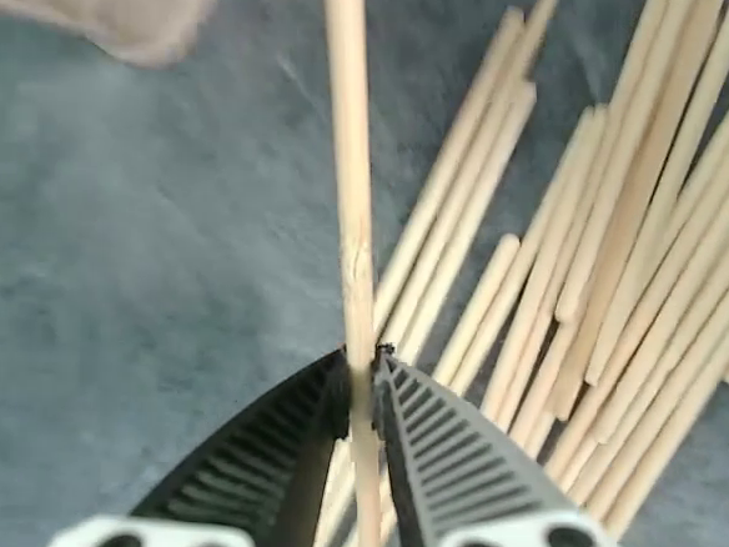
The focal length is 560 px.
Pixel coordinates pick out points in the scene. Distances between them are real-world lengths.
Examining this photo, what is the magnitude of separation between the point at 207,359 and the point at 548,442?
0.118 meters

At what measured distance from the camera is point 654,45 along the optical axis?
0.146m

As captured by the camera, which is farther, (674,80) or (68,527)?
(68,527)

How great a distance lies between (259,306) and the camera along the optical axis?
0.189 m

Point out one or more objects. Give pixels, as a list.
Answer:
- single wooden chopstick [348, 170]

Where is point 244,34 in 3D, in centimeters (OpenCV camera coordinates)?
(-3.5, -7.0, 16.8)

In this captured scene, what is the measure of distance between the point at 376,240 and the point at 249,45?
6.9cm

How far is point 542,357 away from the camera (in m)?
0.176

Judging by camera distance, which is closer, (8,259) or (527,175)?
(527,175)

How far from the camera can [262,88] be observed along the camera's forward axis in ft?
0.561

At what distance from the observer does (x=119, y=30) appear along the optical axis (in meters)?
0.149

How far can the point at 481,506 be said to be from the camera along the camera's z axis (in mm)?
83

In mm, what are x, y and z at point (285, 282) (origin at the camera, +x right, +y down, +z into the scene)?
(-26, 3, 185)

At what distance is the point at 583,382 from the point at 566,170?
6.5 cm

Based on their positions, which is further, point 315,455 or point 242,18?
point 242,18

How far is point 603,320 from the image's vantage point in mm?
162

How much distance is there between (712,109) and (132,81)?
169 mm

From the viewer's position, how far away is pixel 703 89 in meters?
0.146
